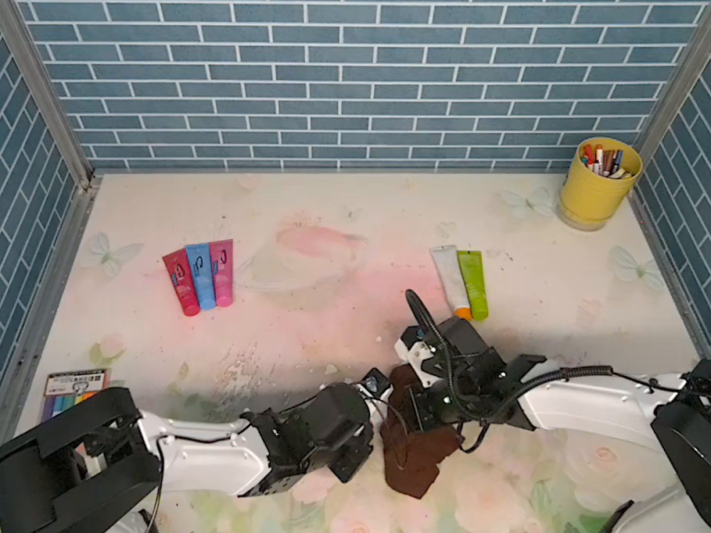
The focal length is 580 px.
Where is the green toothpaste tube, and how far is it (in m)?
(472, 262), 1.078 m
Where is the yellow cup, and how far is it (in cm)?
(603, 169), 109.5 cm
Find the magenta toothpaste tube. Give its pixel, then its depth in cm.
(221, 252), 108.1 cm
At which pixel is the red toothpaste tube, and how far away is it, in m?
(177, 266), 1.061 m
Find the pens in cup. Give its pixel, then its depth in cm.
(608, 162), 109.4 cm
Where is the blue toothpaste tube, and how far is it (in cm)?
(199, 254), 108.0 cm
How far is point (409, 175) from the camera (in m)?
1.26
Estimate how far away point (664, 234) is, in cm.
117.5
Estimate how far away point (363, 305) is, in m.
1.04
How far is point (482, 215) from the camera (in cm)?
117.7
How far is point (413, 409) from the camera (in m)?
0.79
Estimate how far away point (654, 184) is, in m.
1.21
